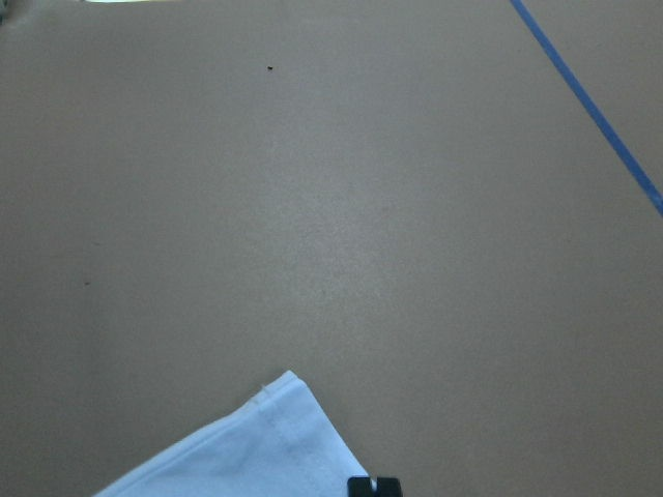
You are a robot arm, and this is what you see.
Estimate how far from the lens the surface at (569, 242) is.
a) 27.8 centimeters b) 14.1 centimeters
a
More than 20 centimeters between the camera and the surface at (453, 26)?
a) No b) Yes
b
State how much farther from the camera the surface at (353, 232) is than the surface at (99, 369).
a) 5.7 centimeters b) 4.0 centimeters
a
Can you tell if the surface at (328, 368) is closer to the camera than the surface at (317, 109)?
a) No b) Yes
b
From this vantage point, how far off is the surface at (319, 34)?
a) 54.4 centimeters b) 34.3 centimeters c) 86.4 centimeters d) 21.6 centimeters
b
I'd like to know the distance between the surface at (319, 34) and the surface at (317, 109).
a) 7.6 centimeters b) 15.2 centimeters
a
